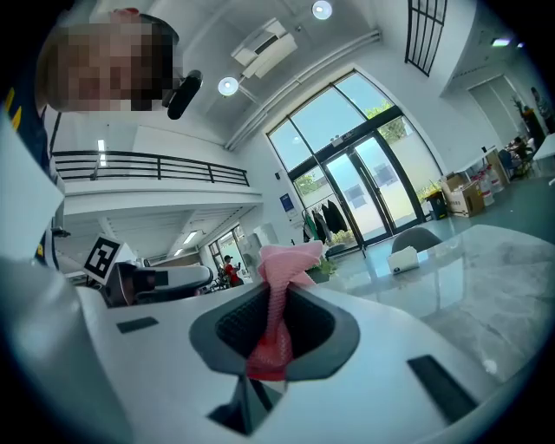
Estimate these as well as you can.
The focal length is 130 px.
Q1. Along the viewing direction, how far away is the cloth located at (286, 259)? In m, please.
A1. 0.10

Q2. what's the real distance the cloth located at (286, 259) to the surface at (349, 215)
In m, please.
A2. 3.39

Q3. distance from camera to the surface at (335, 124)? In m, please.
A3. 2.84

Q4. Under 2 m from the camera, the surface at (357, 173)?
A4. no

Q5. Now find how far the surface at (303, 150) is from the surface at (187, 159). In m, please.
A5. 3.07

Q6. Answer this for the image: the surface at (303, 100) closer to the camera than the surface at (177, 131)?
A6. no

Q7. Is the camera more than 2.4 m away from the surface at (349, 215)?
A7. yes

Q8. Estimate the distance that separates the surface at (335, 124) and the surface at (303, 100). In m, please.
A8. 1.32

